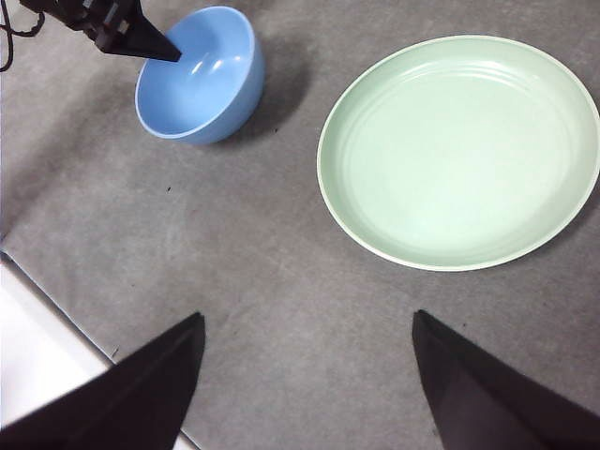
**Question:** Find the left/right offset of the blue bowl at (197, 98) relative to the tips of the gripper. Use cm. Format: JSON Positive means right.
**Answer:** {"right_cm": -11.6}

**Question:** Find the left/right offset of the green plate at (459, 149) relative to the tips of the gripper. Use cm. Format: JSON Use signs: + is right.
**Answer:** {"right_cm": 12.1}

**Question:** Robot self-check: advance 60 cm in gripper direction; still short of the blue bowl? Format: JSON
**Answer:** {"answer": false}

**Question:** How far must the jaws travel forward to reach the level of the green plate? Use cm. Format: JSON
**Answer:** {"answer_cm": 23.2}

